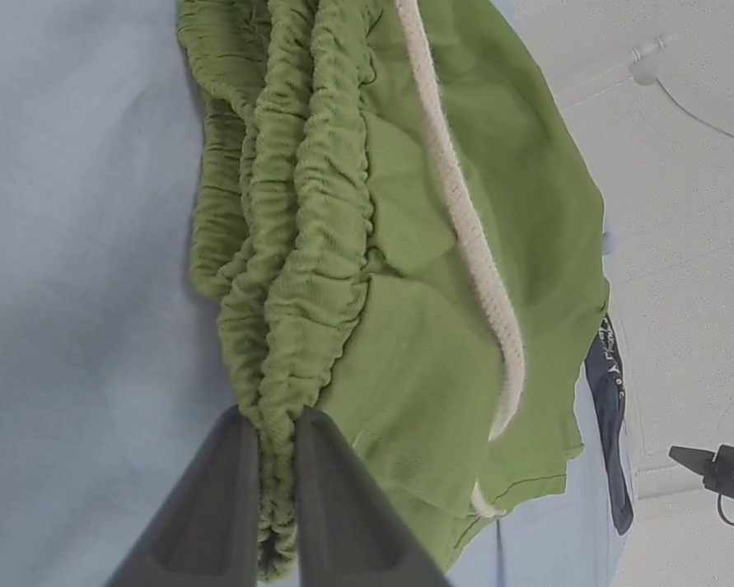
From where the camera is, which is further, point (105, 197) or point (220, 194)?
point (220, 194)

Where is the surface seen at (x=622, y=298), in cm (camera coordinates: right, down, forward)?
(77.5, 4.4, 126.1)

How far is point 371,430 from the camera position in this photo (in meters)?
0.111

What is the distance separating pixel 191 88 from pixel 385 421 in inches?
4.37

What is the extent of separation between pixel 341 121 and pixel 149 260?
0.185 feet

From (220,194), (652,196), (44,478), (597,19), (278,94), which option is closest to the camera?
(44,478)

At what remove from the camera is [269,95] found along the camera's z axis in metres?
0.086

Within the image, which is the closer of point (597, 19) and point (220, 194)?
point (220, 194)

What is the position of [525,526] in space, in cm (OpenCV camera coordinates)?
(11.4, 16.5, 29.2)

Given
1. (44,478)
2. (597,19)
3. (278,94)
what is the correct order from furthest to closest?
1. (597,19)
2. (278,94)
3. (44,478)

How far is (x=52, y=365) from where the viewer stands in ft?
0.232

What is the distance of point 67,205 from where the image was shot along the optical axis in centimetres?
7.7

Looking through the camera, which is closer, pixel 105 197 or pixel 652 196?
pixel 105 197

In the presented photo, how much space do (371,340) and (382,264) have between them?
0.058ft

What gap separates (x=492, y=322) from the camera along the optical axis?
122 mm

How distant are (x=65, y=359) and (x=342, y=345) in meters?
0.059

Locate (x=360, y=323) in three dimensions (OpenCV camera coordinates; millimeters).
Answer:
(-1, 7, 100)

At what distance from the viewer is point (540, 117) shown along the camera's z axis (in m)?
0.167

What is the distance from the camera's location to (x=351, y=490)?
2.95 inches

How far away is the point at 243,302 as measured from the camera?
93 millimetres

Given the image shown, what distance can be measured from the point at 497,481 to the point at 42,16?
0.910 ft

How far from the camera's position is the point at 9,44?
0.065 m

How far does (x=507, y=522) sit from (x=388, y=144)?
10.03 inches
